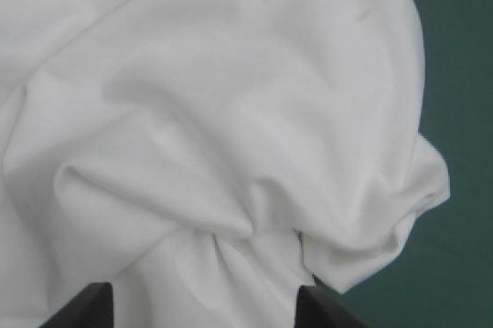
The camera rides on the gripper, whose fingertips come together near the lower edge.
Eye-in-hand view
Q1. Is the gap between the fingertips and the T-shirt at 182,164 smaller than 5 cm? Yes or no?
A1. no

